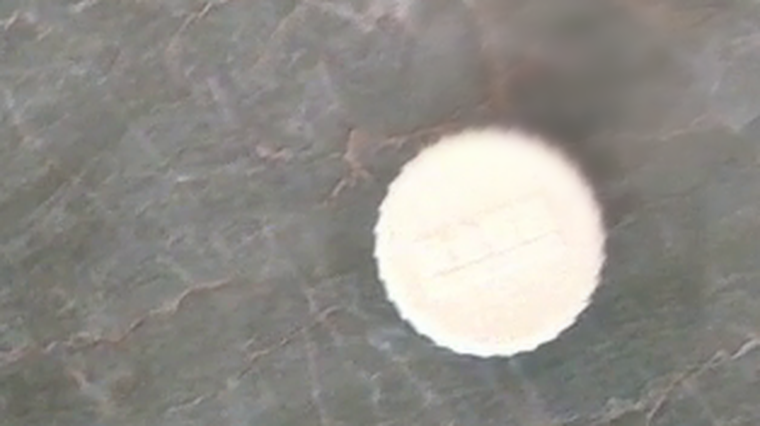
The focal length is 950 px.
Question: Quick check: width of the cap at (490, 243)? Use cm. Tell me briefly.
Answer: It measures about 4.2 cm.

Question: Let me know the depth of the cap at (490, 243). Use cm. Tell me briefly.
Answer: Estimated at 16.9 cm.

